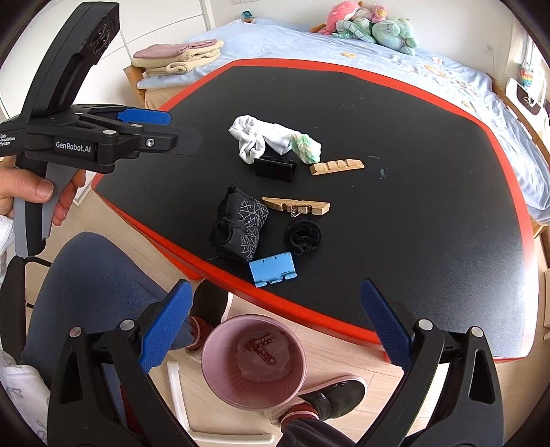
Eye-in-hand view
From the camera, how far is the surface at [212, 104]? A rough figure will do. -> About 318 mm
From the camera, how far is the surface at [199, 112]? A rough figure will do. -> About 308 mm
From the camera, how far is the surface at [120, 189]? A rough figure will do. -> About 236 mm
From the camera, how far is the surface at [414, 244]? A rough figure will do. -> About 160 mm
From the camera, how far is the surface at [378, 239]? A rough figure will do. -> About 168 mm
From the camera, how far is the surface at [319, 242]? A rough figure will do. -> About 163 mm
